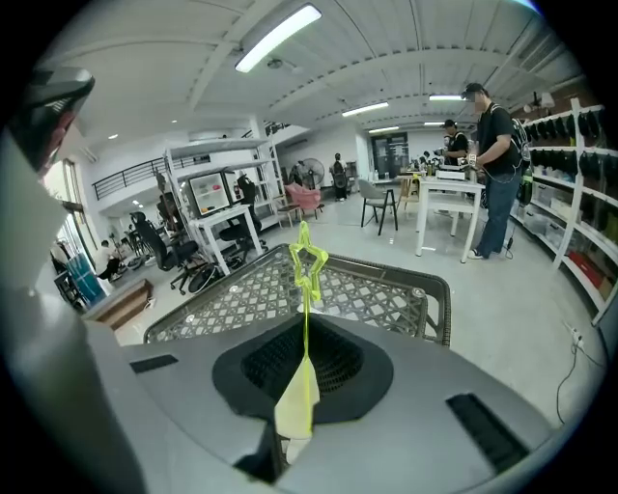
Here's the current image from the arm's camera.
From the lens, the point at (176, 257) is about 1318 mm away.
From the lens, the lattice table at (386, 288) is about 327 mm away.
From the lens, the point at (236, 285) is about 448 mm away.
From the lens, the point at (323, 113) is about 3344 mm away.
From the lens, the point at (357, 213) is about 2893 mm away.
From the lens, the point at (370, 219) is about 2495 mm away.
